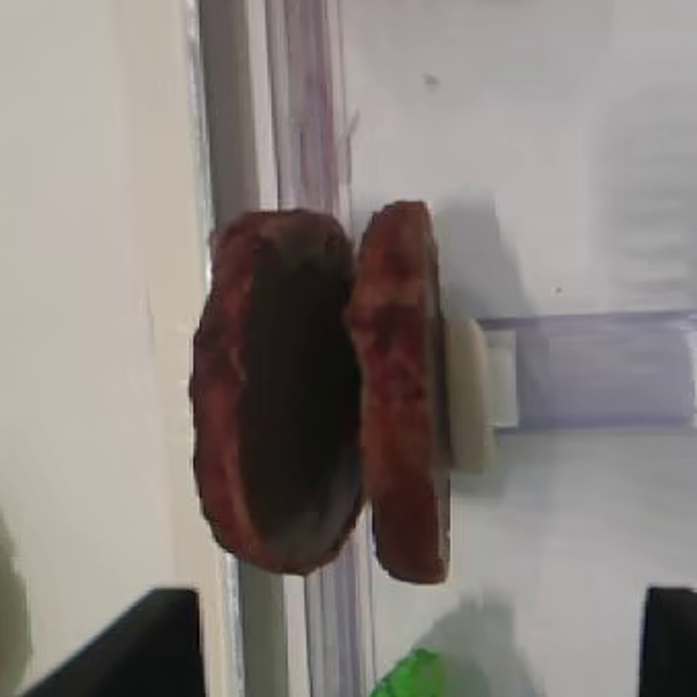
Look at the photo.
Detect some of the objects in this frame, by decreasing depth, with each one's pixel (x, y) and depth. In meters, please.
- brown burger patty: [274, 391], 0.214 m
- brown burger patty: [393, 319], 0.199 m

